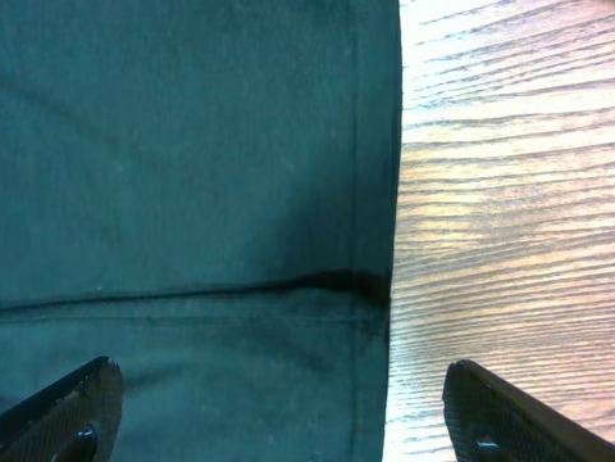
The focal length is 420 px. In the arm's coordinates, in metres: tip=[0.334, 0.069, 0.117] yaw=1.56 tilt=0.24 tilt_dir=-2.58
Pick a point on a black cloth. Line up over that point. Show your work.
Black cloth: at (139, 148)
Spot straight below the gripper: (313, 245)
Offset right in the image ~ -0.091 m
Offset up in the image ~ 0.047 m
Image right, in the arm's axes = (cos(yaw), sin(yaw)) = (cos(1.56), sin(1.56)) = (0.011, 1.000)
Image up, in the arm's axes = (-sin(yaw), cos(yaw)) = (-1.000, 0.011)
Move = offset right * image right + offset up * image up = -0.091 * (0.011, 1.000) + 0.047 * (-1.000, 0.011) = (-0.048, -0.090) m
Goal = tip + move = (0.334, 0.069) + (-0.048, -0.090) = (0.286, -0.021) m
Length of the move = sqrt((-0.048)**2 + (-0.090)**2) = 0.102 m
Already lined up (within 0.02 m)? 0.102 >= 0.02, so no
